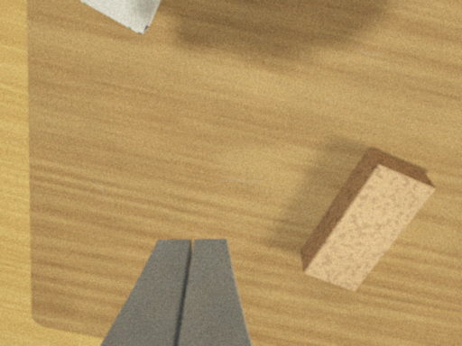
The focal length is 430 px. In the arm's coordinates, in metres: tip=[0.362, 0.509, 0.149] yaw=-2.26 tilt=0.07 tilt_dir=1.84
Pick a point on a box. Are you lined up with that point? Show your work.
Box: at (364, 219)
Where the gripper would land: (232, 53)
Error right in the image ≈ 0.080 m
Error up in the image ≈ -0.095 m
Image right, in the arm's axes = (cos(yaw), sin(yaw)) = (cos(-2.26), sin(-2.26)) = (-0.636, -0.772)
Image up, in the arm's axes = (-sin(yaw), cos(yaw)) = (0.772, -0.636)
Move = error right × image right + error up × image up = 0.080 × (-0.636, -0.772) + (-0.095) × (0.772, -0.636) = (-0.124, -0.001) m
Goal = tip + move = (0.362, 0.509) + (-0.124, -0.001) = (0.238, 0.508) m
Length of the move = √((-0.124)² + (-0.001)²) = 0.124 m
Lined up (within 0.02 m)? 0.124 ≥ 0.02, so no
